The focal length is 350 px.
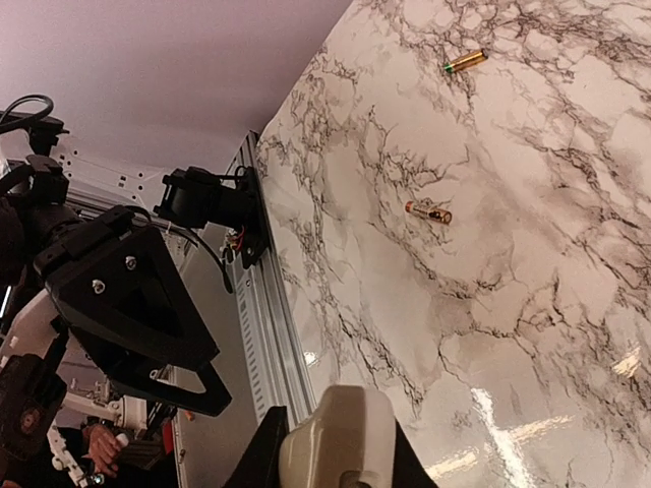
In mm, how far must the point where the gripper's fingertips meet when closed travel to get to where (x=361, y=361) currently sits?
212

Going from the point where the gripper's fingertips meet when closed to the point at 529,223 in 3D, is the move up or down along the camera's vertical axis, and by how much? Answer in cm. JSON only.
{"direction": "up", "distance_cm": 6.3}

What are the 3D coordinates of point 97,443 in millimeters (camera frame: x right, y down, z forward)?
(-570, 523, 678)

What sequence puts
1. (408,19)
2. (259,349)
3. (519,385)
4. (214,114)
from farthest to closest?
(214,114) → (259,349) → (408,19) → (519,385)

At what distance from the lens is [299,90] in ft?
1.80

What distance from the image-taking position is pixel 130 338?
0.13 metres

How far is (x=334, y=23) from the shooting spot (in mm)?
555

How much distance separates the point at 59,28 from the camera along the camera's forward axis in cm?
42.3

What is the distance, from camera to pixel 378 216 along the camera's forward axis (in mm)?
324

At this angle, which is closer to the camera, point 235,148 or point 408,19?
point 408,19

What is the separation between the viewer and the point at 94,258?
148 mm

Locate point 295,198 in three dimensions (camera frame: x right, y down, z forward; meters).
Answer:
(-0.029, -0.057, 0.463)

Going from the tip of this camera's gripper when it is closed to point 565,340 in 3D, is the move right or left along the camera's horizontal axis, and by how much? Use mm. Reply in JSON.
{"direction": "right", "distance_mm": 141}

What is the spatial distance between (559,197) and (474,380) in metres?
0.13

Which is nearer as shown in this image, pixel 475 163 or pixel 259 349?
pixel 475 163

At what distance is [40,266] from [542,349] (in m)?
0.28

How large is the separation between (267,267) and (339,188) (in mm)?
167

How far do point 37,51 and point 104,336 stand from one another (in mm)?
647

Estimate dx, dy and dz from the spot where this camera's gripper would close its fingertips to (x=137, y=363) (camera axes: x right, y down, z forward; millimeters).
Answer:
(-109, 21, 87)

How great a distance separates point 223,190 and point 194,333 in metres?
0.41

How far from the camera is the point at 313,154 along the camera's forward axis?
0.45 metres

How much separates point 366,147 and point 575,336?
275 mm

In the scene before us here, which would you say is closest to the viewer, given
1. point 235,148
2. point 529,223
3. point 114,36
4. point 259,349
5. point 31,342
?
point 31,342

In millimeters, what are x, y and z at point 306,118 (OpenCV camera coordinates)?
(-16, -182, 499)

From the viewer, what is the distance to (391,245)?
30.1cm

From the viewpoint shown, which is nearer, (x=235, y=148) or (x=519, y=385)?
(x=519, y=385)

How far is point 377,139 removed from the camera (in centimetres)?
35.0
